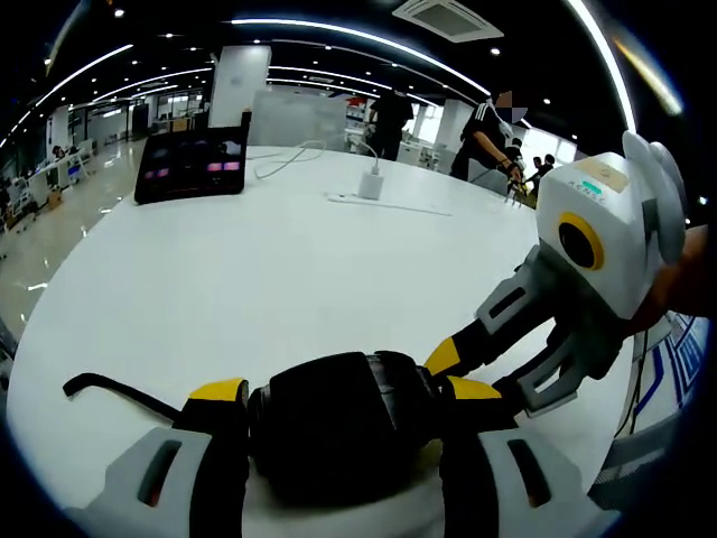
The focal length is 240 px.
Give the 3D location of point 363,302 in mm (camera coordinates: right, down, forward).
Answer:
(11, 30, 243)

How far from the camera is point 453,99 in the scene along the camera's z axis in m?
4.282

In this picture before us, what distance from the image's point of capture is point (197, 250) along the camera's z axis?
0.796 feet

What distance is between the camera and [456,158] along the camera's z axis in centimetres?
133.9

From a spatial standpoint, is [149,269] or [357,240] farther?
[357,240]

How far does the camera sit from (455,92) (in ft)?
12.757

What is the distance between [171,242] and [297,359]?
0.232 metres

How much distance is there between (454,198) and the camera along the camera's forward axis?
2.380 feet

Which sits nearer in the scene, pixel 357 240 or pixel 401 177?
pixel 357 240

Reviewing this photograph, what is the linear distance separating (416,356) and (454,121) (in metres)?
6.181

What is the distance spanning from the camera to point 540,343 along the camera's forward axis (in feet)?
0.769

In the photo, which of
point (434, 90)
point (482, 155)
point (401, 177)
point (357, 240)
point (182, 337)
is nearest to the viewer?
point (182, 337)

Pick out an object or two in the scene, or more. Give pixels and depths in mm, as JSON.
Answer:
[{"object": "black tape measure", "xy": [336, 430], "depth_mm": 64}]

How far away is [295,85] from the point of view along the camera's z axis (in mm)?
4482

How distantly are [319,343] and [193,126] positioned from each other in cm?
531.3

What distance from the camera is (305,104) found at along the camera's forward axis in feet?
2.830

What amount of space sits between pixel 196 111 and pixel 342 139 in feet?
14.815

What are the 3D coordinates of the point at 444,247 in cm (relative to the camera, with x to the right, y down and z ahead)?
(15.8, -4.5, 38.9)
